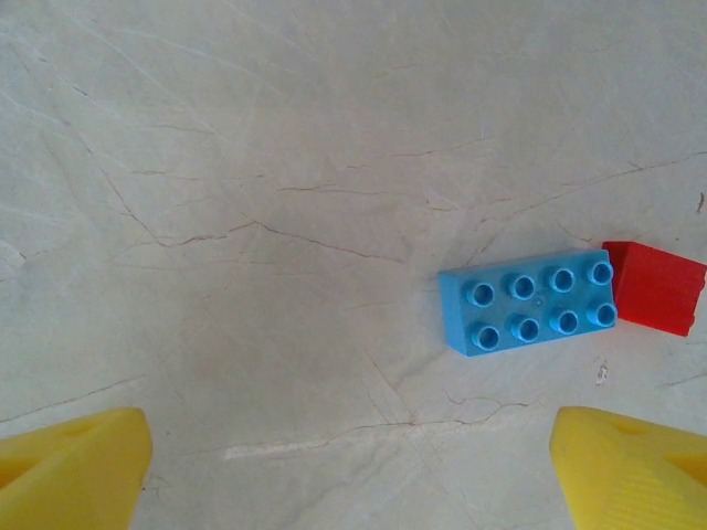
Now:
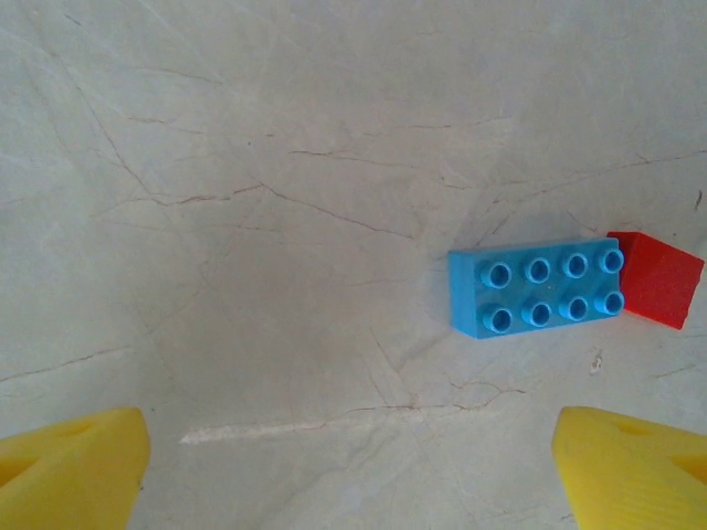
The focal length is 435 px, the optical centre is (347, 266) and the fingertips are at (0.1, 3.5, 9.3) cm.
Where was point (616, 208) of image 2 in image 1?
[611, 217]
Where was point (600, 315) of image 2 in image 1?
[593, 327]
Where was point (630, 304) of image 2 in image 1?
[627, 313]
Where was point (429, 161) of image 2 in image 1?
[413, 187]
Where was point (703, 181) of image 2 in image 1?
[703, 183]
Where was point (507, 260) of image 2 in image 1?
[490, 279]
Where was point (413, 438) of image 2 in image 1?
[416, 454]
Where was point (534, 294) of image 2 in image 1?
[520, 310]
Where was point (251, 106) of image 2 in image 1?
[240, 151]
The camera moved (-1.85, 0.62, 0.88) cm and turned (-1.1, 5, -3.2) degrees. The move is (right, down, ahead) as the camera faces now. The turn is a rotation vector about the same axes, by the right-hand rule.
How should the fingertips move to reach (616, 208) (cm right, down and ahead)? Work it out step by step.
Match in image 1: (611, 217)
Lens distortion: small
Corrected for the turn = (611, 217) rotated by (1.1, -5, 3.2) degrees = (564, 224)
Disparity in x = 564 - 616 = -52 px
Pixels from centre = 564 - 347 = 217 px
Depth = (focal length * move right - pixels from centre * move ahead) / disparity = (435 * (-1.85) - 217 * 0.88) / (-52) = (-804.75 - 190.96) / (-52) = -995.71 / (-52) = 19.1 cm
Right of the camera ~ 12.0 cm
Down from the camera ~ -2.6 cm
Offset = (right, down, depth) - fingertips = (12.0, -2.6, 19.1) - (0.1, 3.5, 9.3) = (11.9, -6.1, 9.8) cm
Would closing now pinch that exact spot? no
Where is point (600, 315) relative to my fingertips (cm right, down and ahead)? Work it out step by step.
Match in image 1: (593, 327)
Lens distortion: small
Corrected for the turn = (593, 327) rotated by (1.1, -5, 3.2) degrees = (541, 328)
Disparity in x = 541 - 600 = -59 px
Pixels from centre = 541 - 347 = 194 px
Depth = (focal length * move right - pixels from centre * move ahead) / disparity = (435 * (-1.85) - 194 * 0.88) / (-59) = (-804.75 - 170.72) / (-59) = -975.47 / (-59) = 16.5 cm
Right of the camera = (x - centre x) * depth / focal length = (600 - 347) * 16.5 / 435 = 9.6 cm
Down from the camera = (y - centre y) * depth / focal length = (315 - 266) * 16.5 / 435 = 1.9 cm
Offset = (right, down, depth) - fingertips = (9.6, 1.9, 16.5) - (0.1, 3.5, 9.3) = (9.5, -1.6, 7.2) cm
Would closing now pinch that exact spot? no
